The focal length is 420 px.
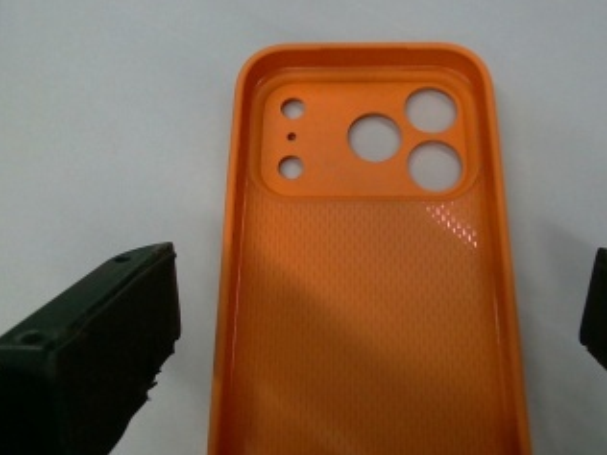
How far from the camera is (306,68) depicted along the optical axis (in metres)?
0.133

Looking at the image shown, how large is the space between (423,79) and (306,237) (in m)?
0.063

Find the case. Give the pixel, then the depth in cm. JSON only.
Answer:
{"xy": [373, 285], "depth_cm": 11.3}

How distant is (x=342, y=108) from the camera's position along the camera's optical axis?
13.0 centimetres

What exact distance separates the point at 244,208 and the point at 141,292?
53 millimetres

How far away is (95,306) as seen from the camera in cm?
6.6

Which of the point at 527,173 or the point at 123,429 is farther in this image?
the point at 527,173

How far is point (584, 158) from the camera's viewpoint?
0.383 feet

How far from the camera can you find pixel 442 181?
0.394 ft

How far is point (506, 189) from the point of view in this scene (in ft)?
0.384

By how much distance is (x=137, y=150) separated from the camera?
5.29 inches

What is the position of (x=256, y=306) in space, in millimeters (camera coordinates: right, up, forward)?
(-13, -22, 115)

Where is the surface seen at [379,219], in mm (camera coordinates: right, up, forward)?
(22, 2, 118)

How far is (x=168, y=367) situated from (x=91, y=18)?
12.4cm

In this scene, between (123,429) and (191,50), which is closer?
(123,429)

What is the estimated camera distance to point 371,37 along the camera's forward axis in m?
0.138

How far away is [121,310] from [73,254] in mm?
68
